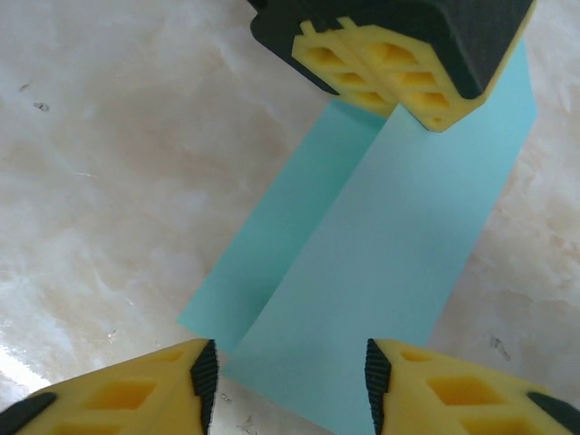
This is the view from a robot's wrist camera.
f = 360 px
Looking at this frame, should the TCP go left to align with the teal paper at pixel 224,307? Write 1 for yes and 0 for no. Answer: 1
how far ahead of the gripper tips is the teal paper at pixel 224,307 along its axis
[inches] Leave out the unit. Answer: 1.9
